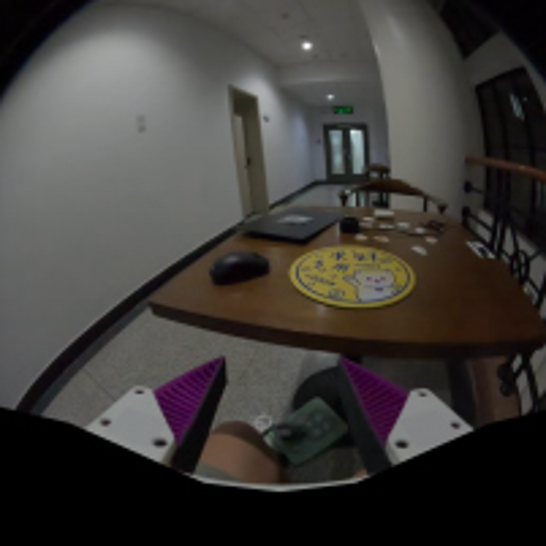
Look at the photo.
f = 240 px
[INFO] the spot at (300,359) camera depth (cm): 121
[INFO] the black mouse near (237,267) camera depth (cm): 41
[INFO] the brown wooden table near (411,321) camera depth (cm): 26
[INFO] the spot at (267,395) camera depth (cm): 103
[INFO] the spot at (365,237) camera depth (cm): 55
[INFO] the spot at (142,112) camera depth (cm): 143
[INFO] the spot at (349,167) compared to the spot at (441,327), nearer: spot at (441,327)
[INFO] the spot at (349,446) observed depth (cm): 73
